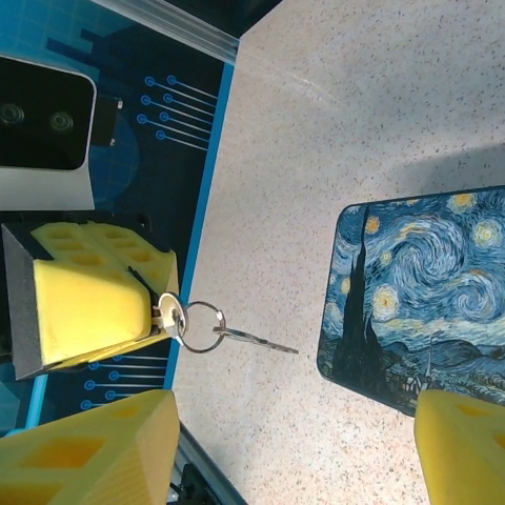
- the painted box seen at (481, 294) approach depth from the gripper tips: 11 cm.
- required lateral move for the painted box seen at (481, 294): Right.
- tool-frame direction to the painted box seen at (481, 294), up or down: Down.
